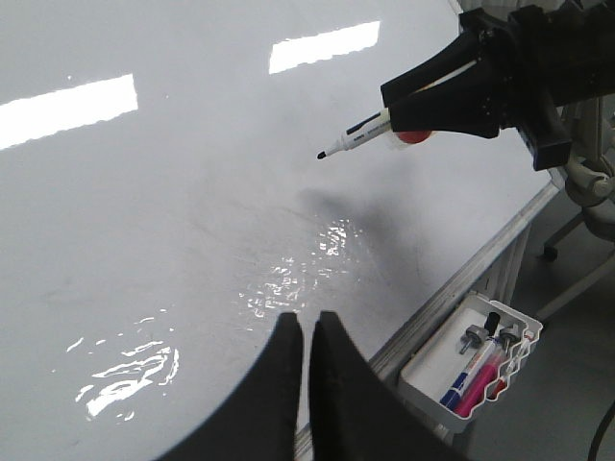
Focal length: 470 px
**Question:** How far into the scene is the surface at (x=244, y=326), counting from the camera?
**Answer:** 31.7 centimeters

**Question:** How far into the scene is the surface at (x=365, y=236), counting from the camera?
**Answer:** 41.2 centimeters

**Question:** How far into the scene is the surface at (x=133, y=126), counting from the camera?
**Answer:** 31.7 centimeters

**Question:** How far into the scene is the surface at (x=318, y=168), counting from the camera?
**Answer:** 40.6 centimeters

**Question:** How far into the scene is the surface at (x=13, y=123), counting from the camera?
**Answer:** 27.4 centimeters

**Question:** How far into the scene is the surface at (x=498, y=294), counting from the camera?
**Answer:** 78.6 centimeters

